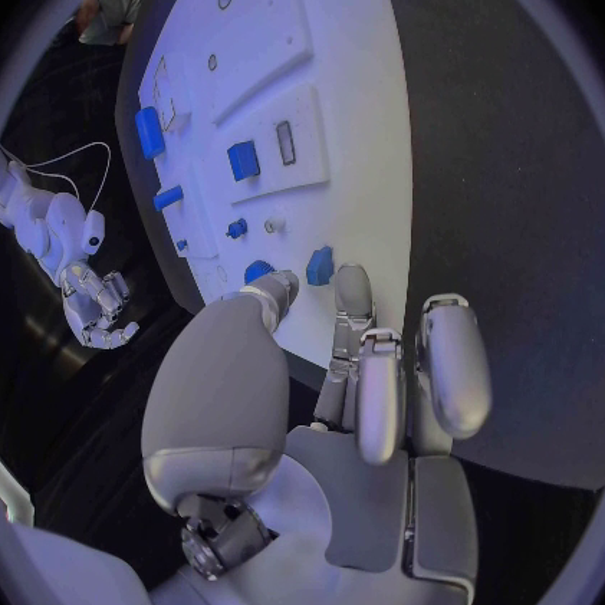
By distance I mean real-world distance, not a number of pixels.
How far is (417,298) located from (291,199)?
0.114 metres

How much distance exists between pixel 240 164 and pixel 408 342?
0.571 ft

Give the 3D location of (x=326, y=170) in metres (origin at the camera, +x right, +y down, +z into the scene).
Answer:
(0.016, -0.070, 0.118)

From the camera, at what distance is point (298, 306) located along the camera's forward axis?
203 mm

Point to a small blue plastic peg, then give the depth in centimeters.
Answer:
[318,266], 13.5 centimeters

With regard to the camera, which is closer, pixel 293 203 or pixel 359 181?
pixel 359 181

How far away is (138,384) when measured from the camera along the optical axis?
0.933m

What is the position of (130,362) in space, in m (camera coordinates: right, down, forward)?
(-1.139, 0.298, 0.969)

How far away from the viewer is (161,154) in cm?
22.6

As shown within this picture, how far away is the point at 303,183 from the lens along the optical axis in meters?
0.127

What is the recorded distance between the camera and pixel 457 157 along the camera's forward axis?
0.077 m

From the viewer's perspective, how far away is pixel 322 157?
0.113 m

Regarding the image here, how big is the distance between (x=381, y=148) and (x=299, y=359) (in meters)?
0.219

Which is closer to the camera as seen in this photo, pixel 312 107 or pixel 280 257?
pixel 312 107

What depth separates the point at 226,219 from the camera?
0.205m

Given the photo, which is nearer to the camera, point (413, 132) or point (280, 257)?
point (413, 132)

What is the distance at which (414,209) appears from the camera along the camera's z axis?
104mm

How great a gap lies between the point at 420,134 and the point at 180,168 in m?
0.266
